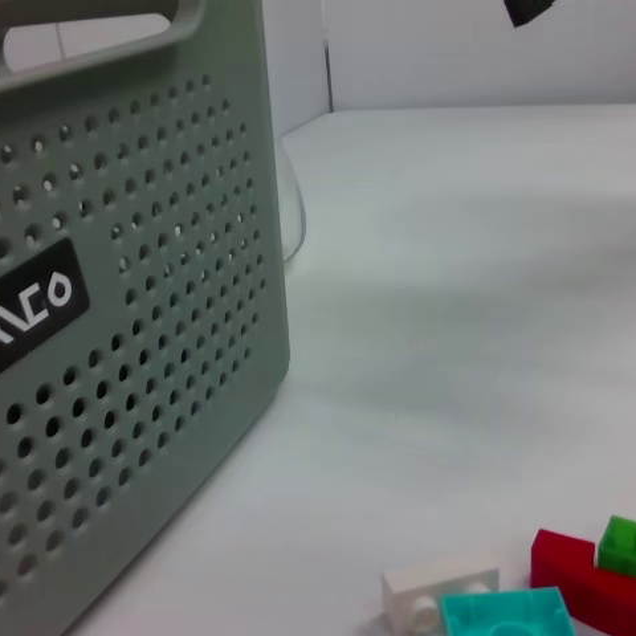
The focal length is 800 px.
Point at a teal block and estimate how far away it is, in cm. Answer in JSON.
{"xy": [534, 612], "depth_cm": 21.7}
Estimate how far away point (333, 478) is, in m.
0.300
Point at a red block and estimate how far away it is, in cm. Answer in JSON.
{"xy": [622, 606], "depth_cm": 21.7}
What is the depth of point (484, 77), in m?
0.826
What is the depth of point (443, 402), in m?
0.338
